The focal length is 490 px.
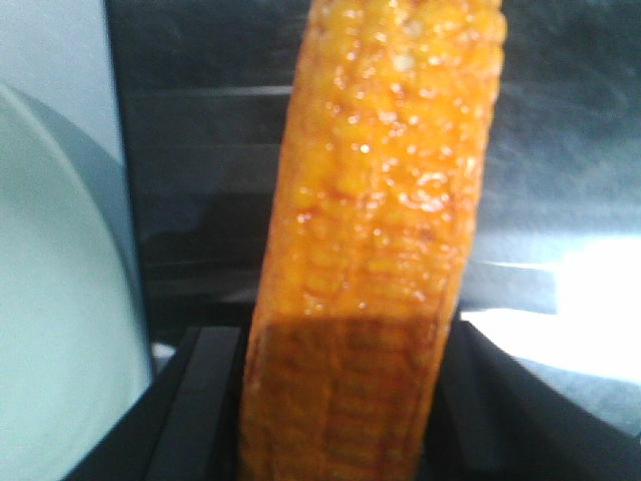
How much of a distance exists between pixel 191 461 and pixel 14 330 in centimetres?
13.0

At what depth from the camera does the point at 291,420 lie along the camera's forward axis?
0.09 metres

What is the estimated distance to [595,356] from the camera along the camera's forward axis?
0.432 feet

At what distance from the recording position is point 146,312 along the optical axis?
138 millimetres

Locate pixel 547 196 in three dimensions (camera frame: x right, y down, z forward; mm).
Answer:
(57, -8, 123)

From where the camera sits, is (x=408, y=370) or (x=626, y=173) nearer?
(x=408, y=370)

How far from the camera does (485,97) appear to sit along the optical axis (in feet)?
0.28

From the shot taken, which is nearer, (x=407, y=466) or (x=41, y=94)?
(x=407, y=466)

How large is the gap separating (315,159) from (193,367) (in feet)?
0.15

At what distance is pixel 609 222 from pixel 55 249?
0.17 meters

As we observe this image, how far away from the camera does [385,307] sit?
8.4cm

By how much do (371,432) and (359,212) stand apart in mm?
38

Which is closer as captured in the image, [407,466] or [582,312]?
[407,466]

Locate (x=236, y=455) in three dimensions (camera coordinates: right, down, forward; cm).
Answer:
(-1.5, 4.1, 9.1)

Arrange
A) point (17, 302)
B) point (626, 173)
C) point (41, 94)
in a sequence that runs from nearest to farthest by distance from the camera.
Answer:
point (626, 173) < point (41, 94) < point (17, 302)

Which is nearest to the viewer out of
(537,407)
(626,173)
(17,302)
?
(537,407)

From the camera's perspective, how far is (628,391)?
0.13m

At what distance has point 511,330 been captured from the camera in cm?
13.1

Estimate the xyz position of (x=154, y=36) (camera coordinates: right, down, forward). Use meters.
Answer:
(-0.039, -0.047, 0.120)

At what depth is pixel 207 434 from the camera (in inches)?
3.07

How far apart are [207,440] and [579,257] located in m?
0.10

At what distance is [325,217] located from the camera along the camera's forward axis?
0.08 metres
